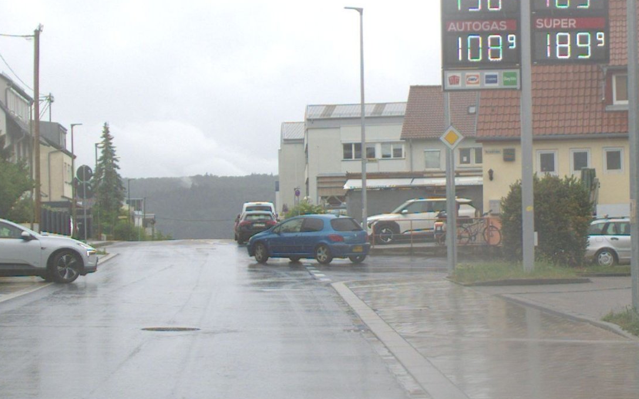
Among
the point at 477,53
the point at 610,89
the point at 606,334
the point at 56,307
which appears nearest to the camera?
the point at 606,334

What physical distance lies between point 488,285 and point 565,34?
615cm

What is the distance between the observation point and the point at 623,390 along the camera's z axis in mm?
16581

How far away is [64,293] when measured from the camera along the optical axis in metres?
45.5

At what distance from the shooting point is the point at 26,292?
3717 centimetres

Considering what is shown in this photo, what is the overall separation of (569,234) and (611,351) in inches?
1027

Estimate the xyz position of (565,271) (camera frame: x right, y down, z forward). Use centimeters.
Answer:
(488, 142, 4001)

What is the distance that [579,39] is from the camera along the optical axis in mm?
41330

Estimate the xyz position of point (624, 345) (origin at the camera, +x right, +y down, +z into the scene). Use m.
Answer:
(3.29, 1.57, 21.74)

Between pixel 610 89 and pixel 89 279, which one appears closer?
pixel 89 279

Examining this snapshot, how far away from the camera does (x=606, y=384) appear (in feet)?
57.6

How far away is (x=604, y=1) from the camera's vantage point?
4129 cm

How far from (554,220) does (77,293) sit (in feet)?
36.6

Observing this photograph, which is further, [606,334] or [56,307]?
[56,307]

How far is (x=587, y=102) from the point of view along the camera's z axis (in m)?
65.8

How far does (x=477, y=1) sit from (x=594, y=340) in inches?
736

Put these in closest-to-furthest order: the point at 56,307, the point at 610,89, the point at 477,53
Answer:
the point at 477,53 < the point at 56,307 < the point at 610,89

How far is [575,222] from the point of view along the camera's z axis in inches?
1849

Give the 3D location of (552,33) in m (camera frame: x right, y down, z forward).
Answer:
(4.76, -3.36, 41.24)

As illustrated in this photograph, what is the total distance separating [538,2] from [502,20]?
0.82m

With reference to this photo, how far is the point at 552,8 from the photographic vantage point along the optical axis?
4118 centimetres

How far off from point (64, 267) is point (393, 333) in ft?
69.7
